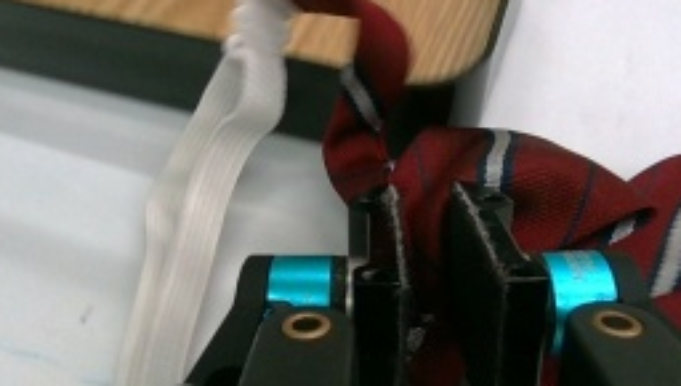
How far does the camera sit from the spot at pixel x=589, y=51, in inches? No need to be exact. 7 in
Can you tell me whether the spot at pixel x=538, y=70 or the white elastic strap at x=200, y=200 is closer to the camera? the white elastic strap at x=200, y=200
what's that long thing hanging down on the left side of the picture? it's a white strap that looks like elastic.
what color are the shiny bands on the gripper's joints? bright blue
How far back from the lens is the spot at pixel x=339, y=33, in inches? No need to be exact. 7 in
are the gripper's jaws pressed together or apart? apart
